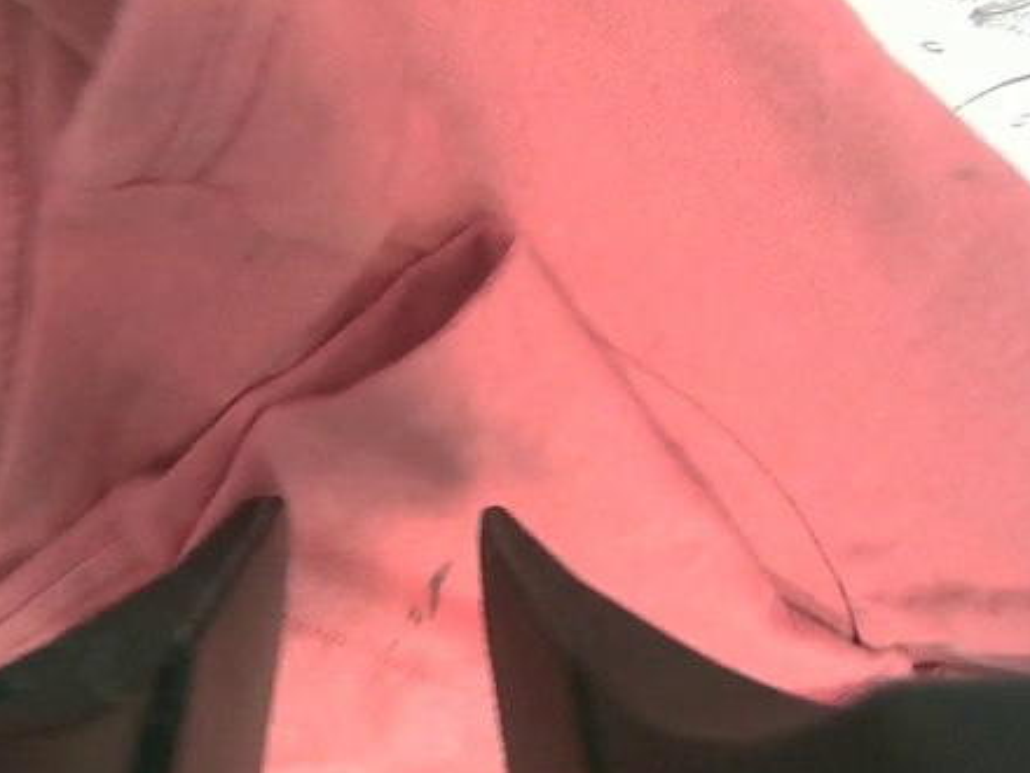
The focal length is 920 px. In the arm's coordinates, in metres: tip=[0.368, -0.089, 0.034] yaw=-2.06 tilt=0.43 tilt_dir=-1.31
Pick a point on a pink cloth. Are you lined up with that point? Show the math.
Pink cloth: at (394, 183)
Where the gripper would land: (366, 506)
Gap right in the picture ≈ 0.007 m
Gap up in the picture ≈ 0.053 m
Picture right, in the arm's axes = (cos(yaw), sin(yaw)) = (cos(-2.06), sin(-2.06)) = (-0.470, -0.883)
Picture up, in the arm's axes = (-sin(yaw), cos(yaw)) = (0.883, -0.470)
Move = gap right × picture right + gap up × picture up = 0.007 × (-0.470, -0.883) + 0.053 × (0.883, -0.470) = (0.044, -0.031) m
Goal = tip + move = (0.368, -0.089) + (0.044, -0.031) = (0.412, -0.120) m
Distance to move = √(0.044² + (-0.031)²) = 0.054 m
Lined up (within 0.02 m)? 0.054 ≥ 0.02, so no
